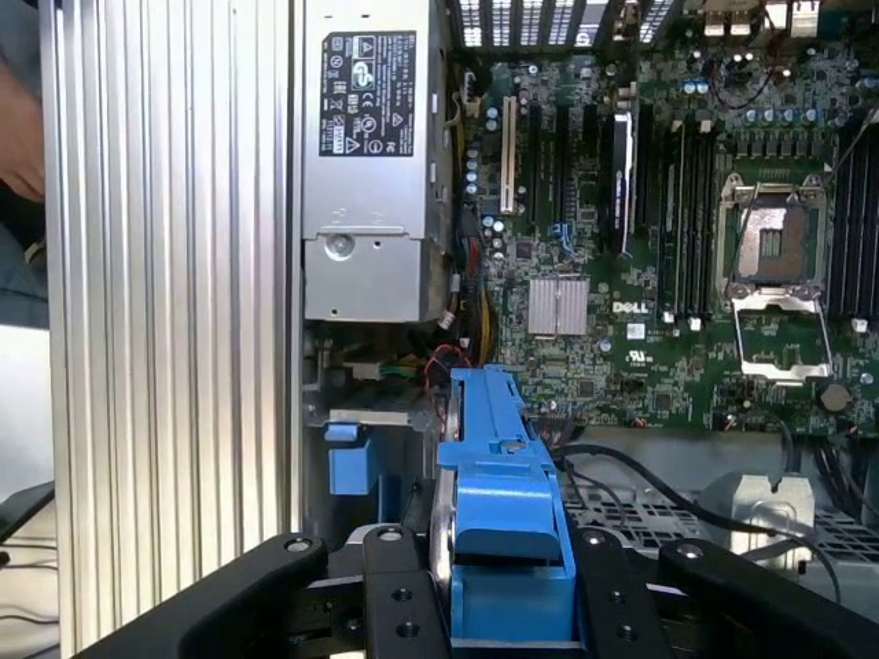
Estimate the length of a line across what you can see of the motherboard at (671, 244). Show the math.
Physical span ≈ 29.2 cm
Edge pixels: (671, 47), (671, 427)
Apparent span = 427 - 47 = 380 px
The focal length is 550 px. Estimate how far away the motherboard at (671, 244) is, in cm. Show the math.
Depth = focal length · physical span / apparent span = 550 · 29.2 / 380 = 42.3 cm
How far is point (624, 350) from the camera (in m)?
0.426
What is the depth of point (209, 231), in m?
0.479
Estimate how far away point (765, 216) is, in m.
0.408
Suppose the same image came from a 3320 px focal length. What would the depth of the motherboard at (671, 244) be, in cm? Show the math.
Depth = focal length · physical span / apparent span = 3320 · 29.2 / 380 = 255.1 cm
